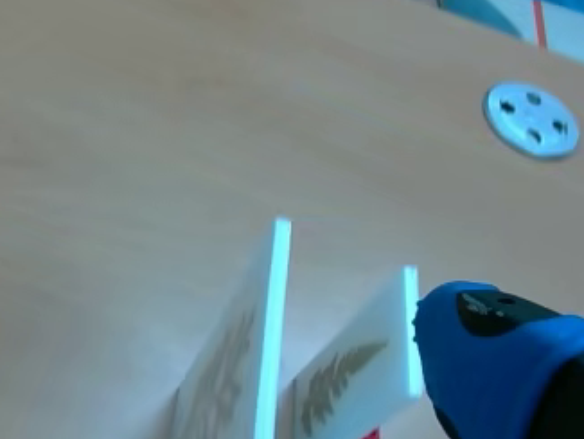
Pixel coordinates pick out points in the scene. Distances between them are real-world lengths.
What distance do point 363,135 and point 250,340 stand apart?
299 mm

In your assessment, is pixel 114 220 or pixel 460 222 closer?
pixel 114 220

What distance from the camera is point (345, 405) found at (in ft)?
0.999

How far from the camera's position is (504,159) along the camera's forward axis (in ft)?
1.749

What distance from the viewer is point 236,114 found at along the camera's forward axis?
18.78 inches

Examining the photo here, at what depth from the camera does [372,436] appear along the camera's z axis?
34.9 centimetres

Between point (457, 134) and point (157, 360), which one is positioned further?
point (457, 134)

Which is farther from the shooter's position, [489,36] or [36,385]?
[489,36]

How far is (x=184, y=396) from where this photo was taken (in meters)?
0.323

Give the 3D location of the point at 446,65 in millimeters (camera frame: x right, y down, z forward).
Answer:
(117, -117, 578)

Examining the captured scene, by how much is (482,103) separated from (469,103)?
0.037 feet

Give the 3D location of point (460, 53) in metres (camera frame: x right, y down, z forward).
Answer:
(0.131, -0.130, 0.593)

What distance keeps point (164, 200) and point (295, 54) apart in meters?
0.174

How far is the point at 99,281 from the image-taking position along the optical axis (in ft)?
1.221

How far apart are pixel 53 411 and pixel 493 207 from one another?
32.2 centimetres

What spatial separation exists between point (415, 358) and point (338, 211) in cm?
19.8

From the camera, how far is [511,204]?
0.508m

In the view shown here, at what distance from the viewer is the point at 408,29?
23.25 inches

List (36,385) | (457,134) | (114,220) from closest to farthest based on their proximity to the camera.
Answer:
(36,385) → (114,220) → (457,134)

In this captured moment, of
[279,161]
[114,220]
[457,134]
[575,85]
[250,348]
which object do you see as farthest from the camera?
[575,85]

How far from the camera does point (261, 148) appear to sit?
46.6cm

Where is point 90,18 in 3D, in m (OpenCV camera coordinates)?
(-0.140, -0.139, 0.487)

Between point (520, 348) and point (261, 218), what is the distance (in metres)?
0.344
